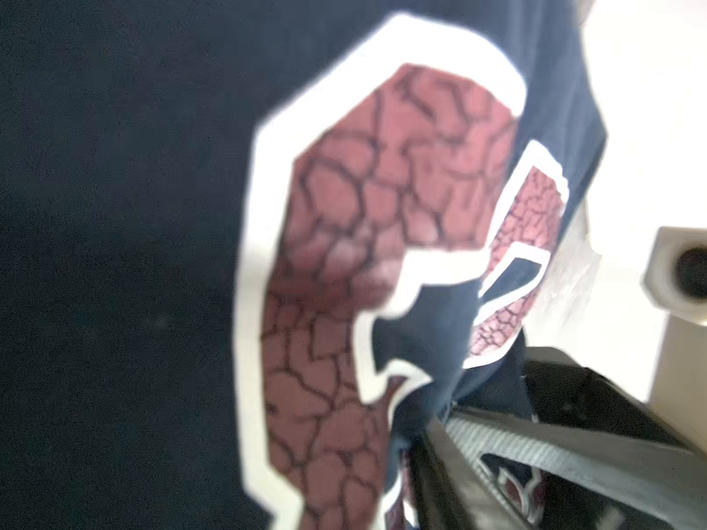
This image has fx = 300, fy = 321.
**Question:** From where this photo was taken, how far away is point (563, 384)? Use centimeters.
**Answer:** 14.6 cm.

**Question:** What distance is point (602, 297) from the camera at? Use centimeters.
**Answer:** 50.0 cm.

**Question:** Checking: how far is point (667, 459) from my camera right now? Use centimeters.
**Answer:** 8.8 cm.

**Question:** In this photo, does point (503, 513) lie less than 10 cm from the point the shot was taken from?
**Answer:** Yes.

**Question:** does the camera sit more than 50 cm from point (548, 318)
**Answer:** No.

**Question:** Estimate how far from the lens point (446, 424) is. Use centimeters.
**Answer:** 9.8 cm.

